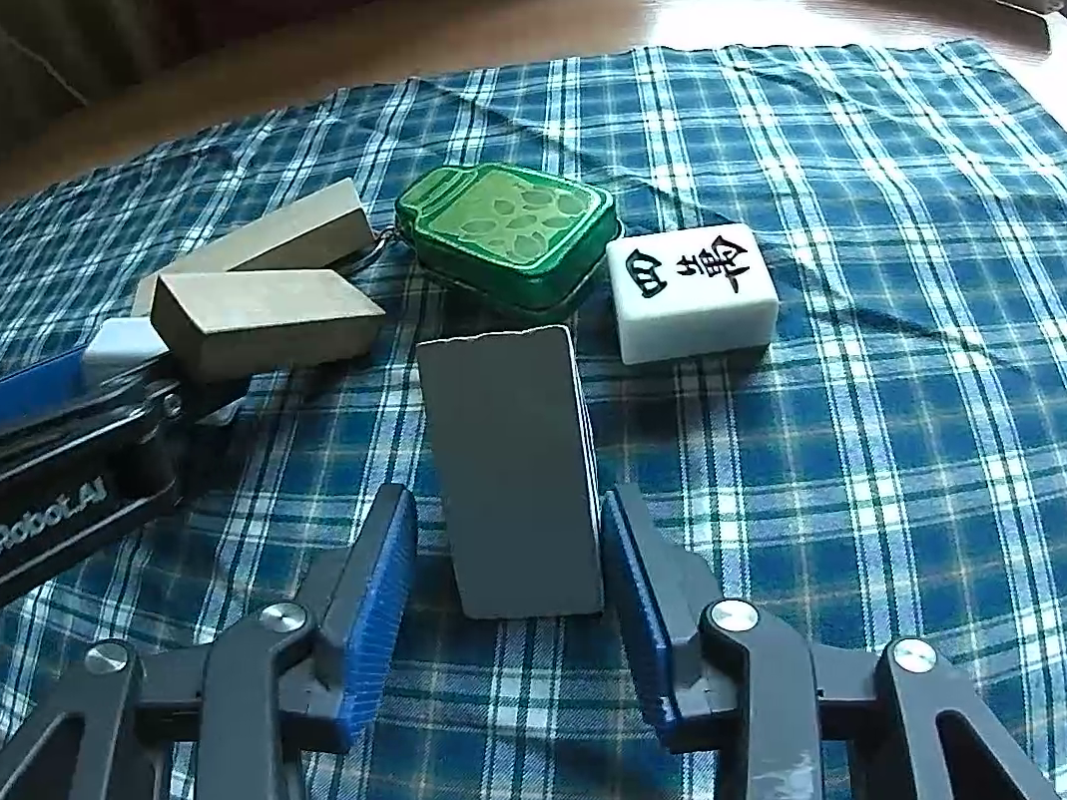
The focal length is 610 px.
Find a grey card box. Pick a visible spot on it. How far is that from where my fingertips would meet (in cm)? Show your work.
Where the fingertips would meet: at (518, 507), depth ≈ 12.9 cm
Grey card box: at (507, 415), depth ≈ 11.2 cm
Forward = object depth − fingertip depth = 11.2 − 12.9 = -1.7 cm
Right of the fingertips ≈ -0.2 cm
Down from the fingertips ≈ -2.2 cm
Distance = √(forward² + right² + down²) = √((-1.7)² + (-0.2)² + (-2.2)²) = 2.8 cm
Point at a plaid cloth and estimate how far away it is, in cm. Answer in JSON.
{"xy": [984, 442], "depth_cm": 11.6}
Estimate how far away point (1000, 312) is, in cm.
13.5
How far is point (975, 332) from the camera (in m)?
0.134
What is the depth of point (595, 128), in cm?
22.5
